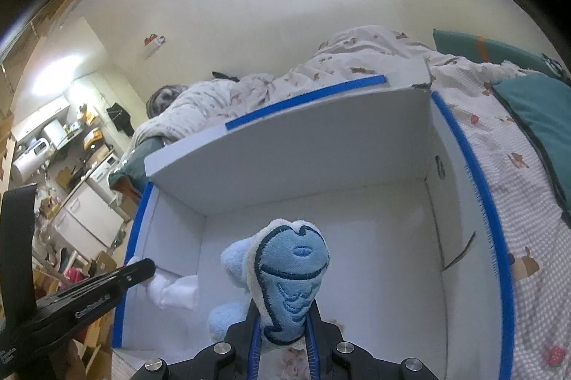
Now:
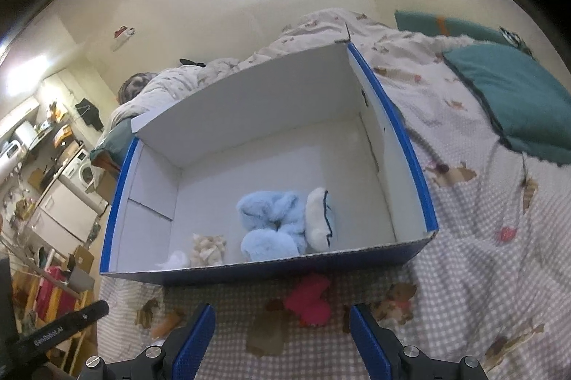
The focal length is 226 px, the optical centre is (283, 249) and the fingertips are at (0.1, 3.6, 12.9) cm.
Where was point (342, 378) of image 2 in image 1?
out of view
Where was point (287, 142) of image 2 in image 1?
[337, 208]
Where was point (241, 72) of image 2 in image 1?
[288, 109]
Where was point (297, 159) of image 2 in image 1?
[351, 236]
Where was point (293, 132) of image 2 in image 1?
[344, 195]
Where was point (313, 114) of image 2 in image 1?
[371, 176]
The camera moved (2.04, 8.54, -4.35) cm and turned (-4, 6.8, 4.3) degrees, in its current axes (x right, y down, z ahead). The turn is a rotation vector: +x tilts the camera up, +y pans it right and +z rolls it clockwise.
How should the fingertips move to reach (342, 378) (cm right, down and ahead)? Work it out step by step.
Match in image 1: out of view, so can't triangulate
Depth ≈ 15.1 cm
Right of the camera ≈ 4.6 cm
Down from the camera ≈ 10.1 cm
Offset = (right, down, depth) - fingertips = (4.6, 10.1, 15.1) - (0.1, 3.6, 12.9) = (4.5, 6.5, 2.2) cm
Would the fingertips close on that exact spot? no
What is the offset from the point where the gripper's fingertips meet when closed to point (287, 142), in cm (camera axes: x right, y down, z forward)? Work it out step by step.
Match in image 1: (337, 208)
Lens distortion: too large to triangulate
Depth ≈ 29.7 cm
Right of the camera ≈ 0.5 cm
Down from the camera ≈ -15.3 cm
Offset = (right, down, depth) - fingertips = (0.5, -15.3, 29.7) - (0.1, 3.6, 12.9) = (0.4, -18.9, 16.8) cm
Would the fingertips close on that exact spot? no
